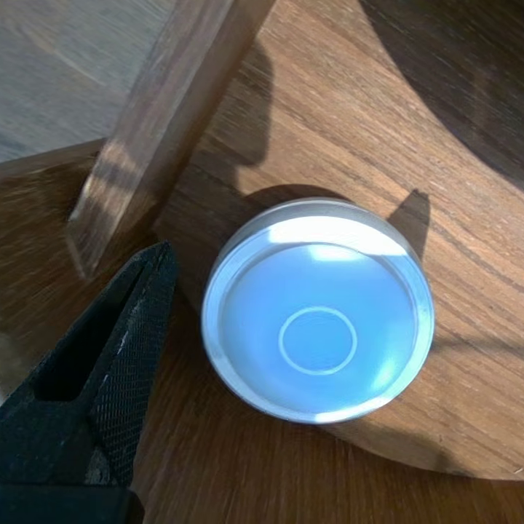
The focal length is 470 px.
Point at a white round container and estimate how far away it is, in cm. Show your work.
Position in the image: (319, 310)
Edges: (209, 356), (420, 268)
Span in pixels = sqrt((420 - 209)^2 + (356 - 268)^2) = 229 px
Physical span: about 7.5 cm
Distance = focal length * physical span / span in pixels = 470 * 7.5 / 229 = 15.4 cm
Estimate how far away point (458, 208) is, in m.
0.195
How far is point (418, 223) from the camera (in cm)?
19.8
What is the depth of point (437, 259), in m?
0.203
